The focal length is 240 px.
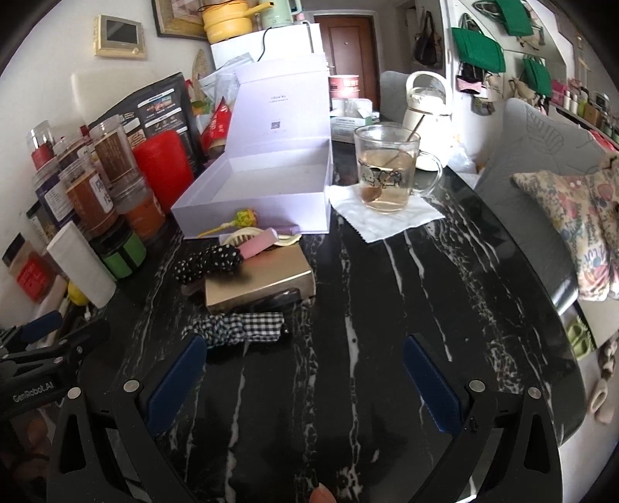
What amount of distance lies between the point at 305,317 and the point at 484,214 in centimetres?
31.8

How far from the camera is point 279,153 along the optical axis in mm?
439

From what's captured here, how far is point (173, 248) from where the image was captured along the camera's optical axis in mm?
328

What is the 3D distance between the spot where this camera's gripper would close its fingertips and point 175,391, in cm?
7.7

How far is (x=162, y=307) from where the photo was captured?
0.250 meters

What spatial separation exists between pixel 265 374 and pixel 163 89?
56.1cm

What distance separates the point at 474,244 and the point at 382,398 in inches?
8.87

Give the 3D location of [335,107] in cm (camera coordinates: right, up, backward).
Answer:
(8.0, 39.8, -50.9)

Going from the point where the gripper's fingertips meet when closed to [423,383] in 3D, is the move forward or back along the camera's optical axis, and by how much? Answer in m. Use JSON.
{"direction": "back", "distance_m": 0.048}

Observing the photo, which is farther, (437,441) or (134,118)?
(134,118)

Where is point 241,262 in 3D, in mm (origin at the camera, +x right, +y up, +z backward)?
(-56, 1, -206)

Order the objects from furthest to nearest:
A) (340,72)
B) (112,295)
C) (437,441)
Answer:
(340,72)
(112,295)
(437,441)

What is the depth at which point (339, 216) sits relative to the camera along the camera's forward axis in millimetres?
321

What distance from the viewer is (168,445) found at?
13.7 centimetres

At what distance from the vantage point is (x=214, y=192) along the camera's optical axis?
41.0cm

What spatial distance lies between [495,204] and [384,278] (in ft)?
1.438

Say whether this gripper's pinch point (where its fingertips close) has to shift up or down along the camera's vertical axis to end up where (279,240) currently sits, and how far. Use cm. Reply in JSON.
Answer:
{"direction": "up", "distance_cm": 6.0}

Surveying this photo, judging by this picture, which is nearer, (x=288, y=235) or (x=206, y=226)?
(x=288, y=235)

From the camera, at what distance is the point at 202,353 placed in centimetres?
10.2

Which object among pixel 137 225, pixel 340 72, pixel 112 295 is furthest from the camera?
pixel 340 72

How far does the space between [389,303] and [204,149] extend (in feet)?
1.665

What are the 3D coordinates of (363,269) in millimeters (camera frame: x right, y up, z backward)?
(64, -5, -251)

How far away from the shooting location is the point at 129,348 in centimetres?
21.2

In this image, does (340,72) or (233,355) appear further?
(340,72)

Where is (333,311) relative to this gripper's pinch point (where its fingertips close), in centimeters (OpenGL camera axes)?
(2.6, -0.8, -9.1)

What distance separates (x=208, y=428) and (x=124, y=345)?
6.16 inches

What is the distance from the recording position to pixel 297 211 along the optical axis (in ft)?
0.921
